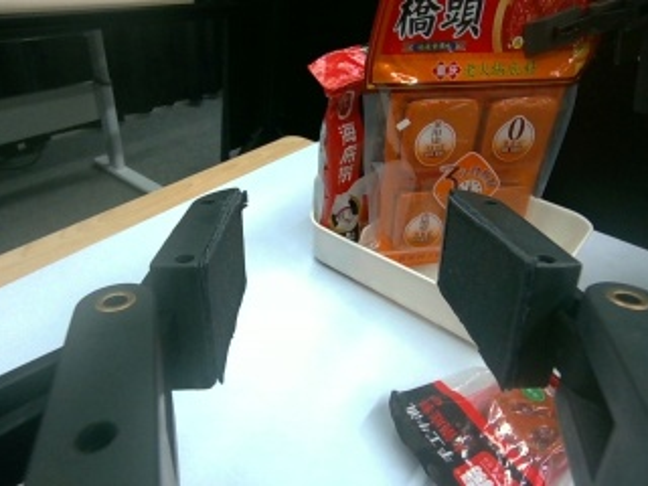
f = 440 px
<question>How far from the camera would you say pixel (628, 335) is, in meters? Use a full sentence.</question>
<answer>Pixel (628, 335) sits 0.07 metres from the camera.</answer>
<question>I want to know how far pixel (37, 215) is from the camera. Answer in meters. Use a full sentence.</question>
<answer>The distance from the camera to pixel (37, 215) is 1.60 metres.</answer>
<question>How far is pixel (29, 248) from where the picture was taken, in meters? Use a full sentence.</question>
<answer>The distance from the camera to pixel (29, 248) is 0.46 metres.</answer>
